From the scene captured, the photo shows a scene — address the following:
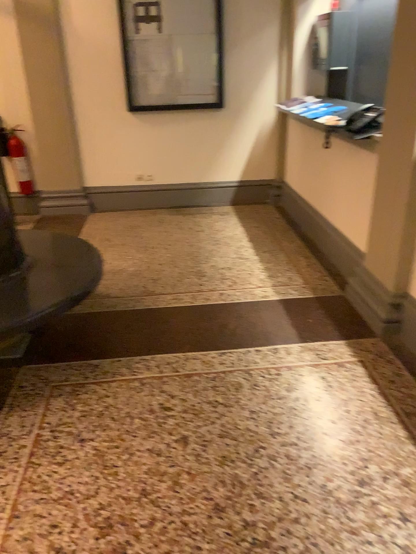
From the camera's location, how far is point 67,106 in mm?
4508

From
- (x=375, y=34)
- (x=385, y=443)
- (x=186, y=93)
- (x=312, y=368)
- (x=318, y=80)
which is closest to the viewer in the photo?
(x=385, y=443)

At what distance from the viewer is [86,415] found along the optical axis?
205 centimetres

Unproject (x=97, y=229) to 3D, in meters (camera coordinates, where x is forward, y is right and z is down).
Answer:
(4.42, -1.05, -0.40)

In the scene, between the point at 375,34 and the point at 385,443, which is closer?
the point at 385,443

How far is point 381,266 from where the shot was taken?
107 inches

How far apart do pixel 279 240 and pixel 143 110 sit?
1.96m

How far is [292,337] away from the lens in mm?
2580

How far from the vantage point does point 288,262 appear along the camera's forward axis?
3553mm

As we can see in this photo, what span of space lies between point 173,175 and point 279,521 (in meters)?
3.92

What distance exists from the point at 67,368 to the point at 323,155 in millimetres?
2754

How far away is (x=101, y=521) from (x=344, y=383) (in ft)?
4.07

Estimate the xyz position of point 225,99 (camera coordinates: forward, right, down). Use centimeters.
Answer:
(463, 18, -173)

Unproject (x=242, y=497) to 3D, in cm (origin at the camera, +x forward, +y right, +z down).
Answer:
(164, 13, 81)

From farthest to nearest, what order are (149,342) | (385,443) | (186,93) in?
1. (186,93)
2. (149,342)
3. (385,443)

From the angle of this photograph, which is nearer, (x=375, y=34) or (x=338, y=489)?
(x=338, y=489)

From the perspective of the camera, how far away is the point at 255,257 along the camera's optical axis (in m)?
3.65

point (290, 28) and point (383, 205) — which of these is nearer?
point (383, 205)

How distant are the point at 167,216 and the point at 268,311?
2.14m

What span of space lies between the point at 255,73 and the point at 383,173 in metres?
2.46

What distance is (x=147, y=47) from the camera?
4.39m

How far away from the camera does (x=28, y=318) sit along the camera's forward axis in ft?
6.62

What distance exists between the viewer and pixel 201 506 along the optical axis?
1.61m
